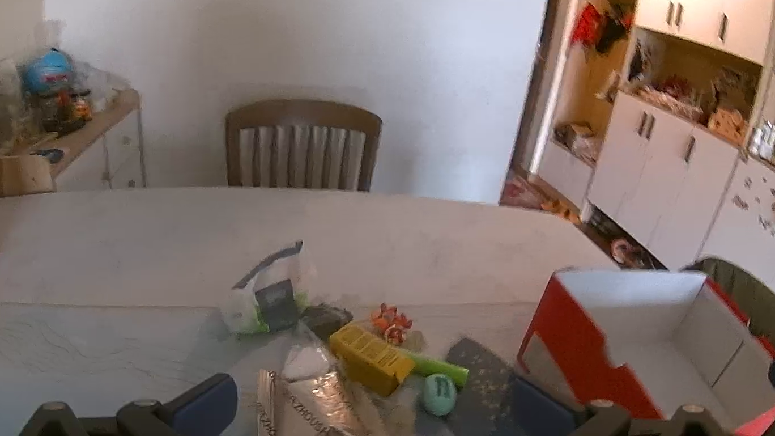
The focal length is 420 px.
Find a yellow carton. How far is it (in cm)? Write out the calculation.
Location: (378, 364)
Edges: (330, 336), (403, 382)
Apparent size = √((403 − 330)² + (382 − 336)²) = 86 px
Real size ≈ 7.7 cm
Distance from the camera = focal length × real size / apparent size = 420 × 7.7 / 86 = 37.6 cm
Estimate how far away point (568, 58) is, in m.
2.594
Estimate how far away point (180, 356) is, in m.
0.366
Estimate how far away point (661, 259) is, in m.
1.996
